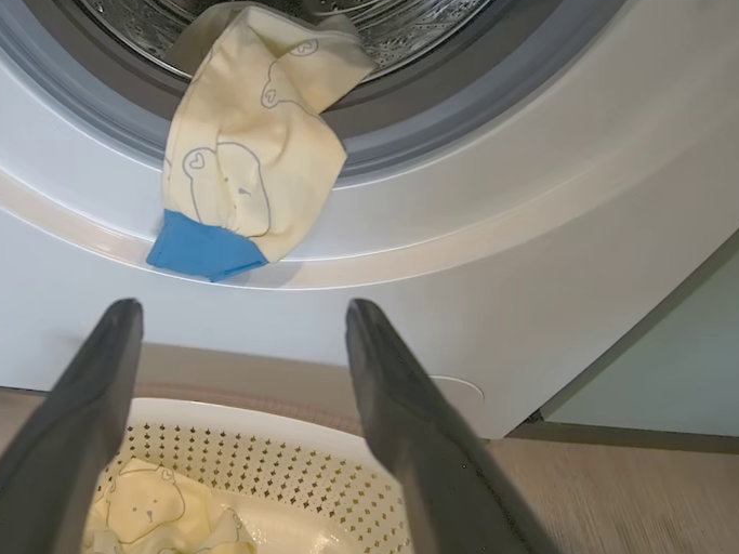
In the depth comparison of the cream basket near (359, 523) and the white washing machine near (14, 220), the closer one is the white washing machine.
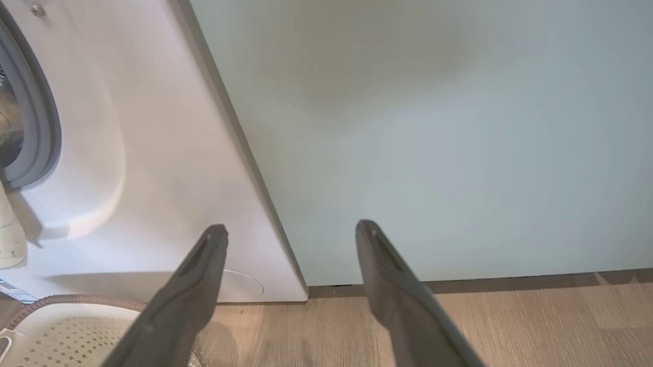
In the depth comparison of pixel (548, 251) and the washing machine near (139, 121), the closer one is the washing machine near (139, 121).
